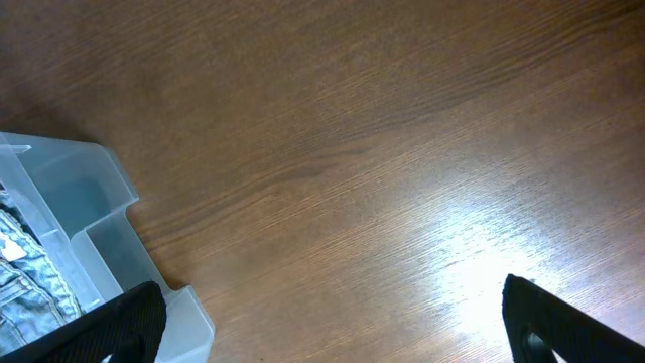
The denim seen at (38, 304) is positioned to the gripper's left.
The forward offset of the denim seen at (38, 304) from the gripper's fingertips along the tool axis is 106 mm.
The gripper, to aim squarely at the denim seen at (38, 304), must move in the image down.
